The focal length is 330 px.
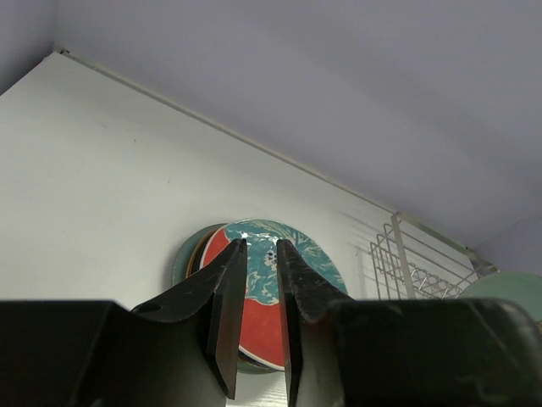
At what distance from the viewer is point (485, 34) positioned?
1.954 feet

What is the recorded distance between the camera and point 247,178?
0.647 metres

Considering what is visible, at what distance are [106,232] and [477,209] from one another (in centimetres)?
92.3

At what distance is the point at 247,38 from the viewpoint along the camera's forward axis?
603 mm

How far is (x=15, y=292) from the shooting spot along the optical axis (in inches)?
12.90

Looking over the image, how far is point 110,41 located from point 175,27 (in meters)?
0.126

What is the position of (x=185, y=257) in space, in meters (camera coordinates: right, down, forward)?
(-0.115, 0.064, 0.435)

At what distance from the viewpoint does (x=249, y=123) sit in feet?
2.379

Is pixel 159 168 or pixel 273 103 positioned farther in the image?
pixel 273 103

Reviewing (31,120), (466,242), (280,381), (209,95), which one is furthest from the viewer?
(466,242)

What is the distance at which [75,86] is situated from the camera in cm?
55.3

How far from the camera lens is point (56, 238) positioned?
0.380 meters

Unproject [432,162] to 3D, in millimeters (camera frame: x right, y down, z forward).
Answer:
(387, -112, 803)

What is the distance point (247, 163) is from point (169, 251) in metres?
0.288

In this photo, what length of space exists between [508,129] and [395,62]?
12.85 inches

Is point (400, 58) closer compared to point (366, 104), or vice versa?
point (400, 58)

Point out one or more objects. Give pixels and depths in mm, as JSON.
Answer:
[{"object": "green plate", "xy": [508, 284], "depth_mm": 594}]

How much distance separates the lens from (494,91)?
671 mm
